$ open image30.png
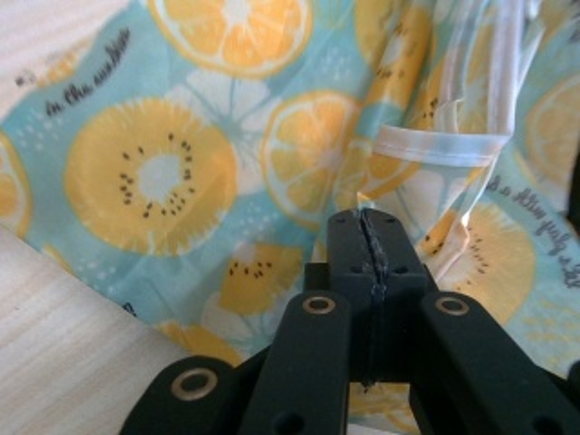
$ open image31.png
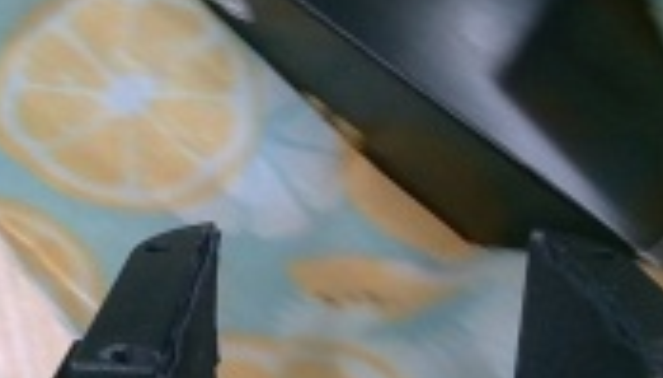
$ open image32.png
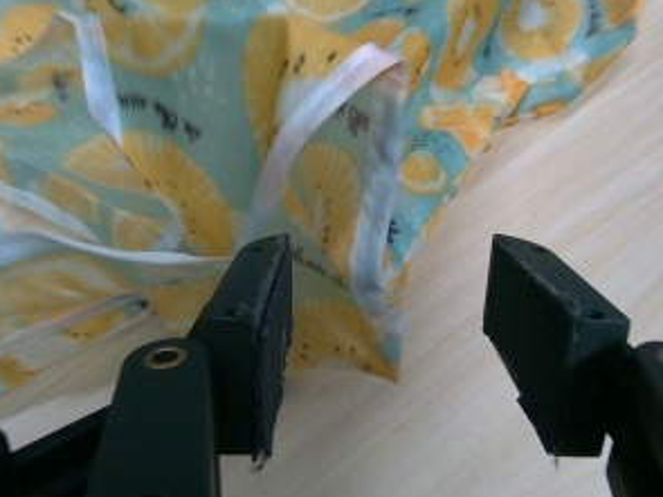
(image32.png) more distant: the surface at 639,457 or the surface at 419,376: The surface at 419,376.
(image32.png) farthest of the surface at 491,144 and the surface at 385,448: The surface at 491,144.
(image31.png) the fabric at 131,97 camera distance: 16 cm.
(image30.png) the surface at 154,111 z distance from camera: 13 cm.
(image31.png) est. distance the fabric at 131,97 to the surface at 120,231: 3 cm.
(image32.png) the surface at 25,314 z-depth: 17 cm.
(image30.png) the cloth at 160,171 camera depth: 13 cm.
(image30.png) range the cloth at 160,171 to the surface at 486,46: 11 cm.
